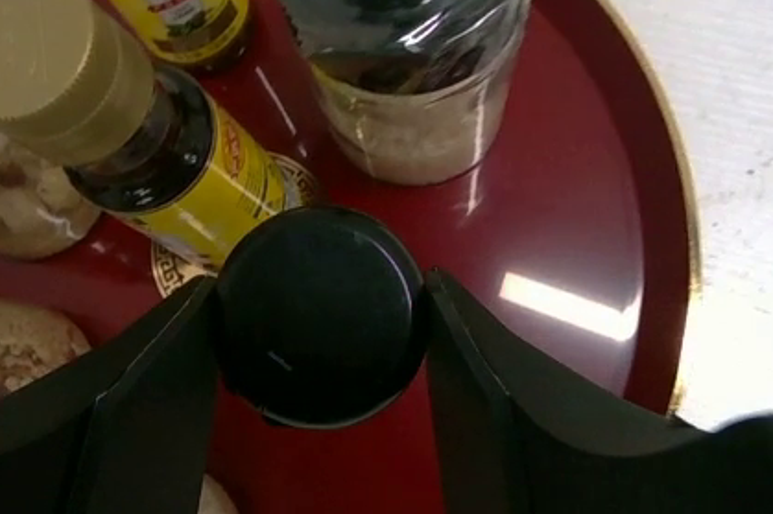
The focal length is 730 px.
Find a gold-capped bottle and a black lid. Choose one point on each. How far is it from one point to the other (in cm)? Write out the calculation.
Gold-capped bottle: at (37, 61), depth ≈ 11.9 cm
Black lid: at (320, 341), depth ≈ 13.2 cm
Gap across the image ≈ 6.7 cm
Depth gap = 13.2 − 11.9 = 1.3 cm
Total distance = √(gap across the image² + depth gap²) = √(6.7² + 1.3²) = 6.8 cm
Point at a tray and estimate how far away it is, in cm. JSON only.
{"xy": [567, 231], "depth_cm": 25.1}
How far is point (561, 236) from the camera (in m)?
0.251
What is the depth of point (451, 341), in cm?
11.0
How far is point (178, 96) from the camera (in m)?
0.159
